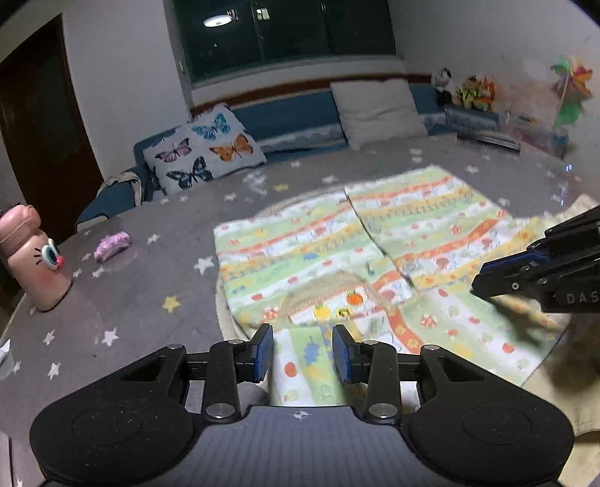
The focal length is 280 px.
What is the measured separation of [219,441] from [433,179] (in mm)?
404

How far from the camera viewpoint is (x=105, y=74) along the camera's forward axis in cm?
120.7

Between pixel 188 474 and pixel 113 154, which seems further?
pixel 113 154

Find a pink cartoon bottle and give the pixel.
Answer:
(33, 262)

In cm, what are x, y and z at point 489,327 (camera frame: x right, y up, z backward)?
(12.5, -4.4, -15.1)

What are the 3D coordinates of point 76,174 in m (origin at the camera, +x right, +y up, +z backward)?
(-1.800, 0.705, -1.583)

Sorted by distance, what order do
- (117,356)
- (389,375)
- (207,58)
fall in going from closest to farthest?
1. (389,375)
2. (117,356)
3. (207,58)

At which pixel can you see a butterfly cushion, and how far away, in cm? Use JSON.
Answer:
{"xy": [202, 149], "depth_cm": 139.2}

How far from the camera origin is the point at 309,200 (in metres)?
0.367

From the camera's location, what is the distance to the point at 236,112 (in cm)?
155.4

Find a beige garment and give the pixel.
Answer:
[554,397]

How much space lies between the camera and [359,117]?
160.9 cm

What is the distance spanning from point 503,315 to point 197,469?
7.88 inches

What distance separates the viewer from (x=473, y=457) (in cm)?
3.8

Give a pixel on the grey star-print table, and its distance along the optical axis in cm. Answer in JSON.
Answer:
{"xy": [149, 299], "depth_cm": 25.8}

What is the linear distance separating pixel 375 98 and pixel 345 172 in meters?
1.541

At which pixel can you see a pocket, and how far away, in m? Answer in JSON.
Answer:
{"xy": [322, 299], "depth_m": 0.221}

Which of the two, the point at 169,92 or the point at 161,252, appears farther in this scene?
the point at 169,92

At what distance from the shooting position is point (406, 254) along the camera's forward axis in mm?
247

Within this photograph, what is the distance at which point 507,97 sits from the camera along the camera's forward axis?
1258 mm

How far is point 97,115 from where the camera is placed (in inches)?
53.36

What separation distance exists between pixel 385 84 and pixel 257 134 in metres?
0.956
